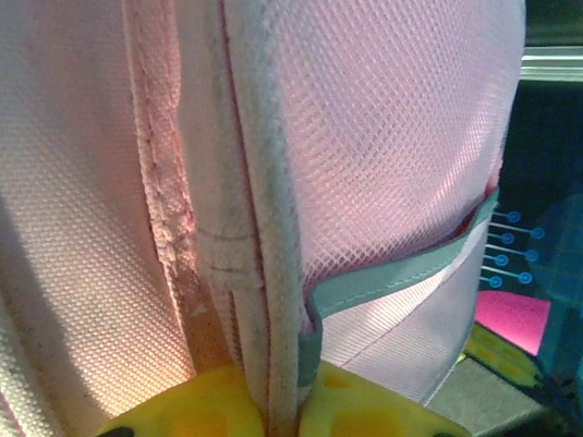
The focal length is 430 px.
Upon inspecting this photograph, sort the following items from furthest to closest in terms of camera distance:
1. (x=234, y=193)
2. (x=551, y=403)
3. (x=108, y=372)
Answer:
(x=551, y=403), (x=108, y=372), (x=234, y=193)

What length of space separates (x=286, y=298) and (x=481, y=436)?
16.2 centimetres

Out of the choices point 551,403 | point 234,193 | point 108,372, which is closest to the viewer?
point 234,193

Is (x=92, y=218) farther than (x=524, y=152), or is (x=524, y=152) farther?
(x=524, y=152)

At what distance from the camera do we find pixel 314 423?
0.213 feet

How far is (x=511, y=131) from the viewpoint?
2.397 feet

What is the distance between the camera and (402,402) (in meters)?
0.071

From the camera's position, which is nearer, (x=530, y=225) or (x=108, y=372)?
(x=108, y=372)

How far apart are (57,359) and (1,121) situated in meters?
0.049

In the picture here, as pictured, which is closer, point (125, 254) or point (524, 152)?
point (125, 254)

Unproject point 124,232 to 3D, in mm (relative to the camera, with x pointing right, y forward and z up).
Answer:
(-34, 86, -3)

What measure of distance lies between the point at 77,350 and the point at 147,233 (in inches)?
1.19

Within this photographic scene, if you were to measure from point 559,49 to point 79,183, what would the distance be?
2.631 feet

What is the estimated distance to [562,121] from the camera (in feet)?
2.283

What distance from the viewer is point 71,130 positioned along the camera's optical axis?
81 millimetres

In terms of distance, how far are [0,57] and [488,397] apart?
20.4cm

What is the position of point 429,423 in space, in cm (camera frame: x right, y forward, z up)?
(2.1, 6.5, -3.2)

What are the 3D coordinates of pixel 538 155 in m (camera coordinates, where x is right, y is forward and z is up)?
(0.403, 0.704, 0.103)

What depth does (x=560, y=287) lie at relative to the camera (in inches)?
25.90

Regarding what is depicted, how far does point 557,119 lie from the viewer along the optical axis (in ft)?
2.296

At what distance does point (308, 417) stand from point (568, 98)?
80.2 cm

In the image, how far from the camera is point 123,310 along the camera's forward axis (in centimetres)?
8.9

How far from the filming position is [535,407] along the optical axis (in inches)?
6.80
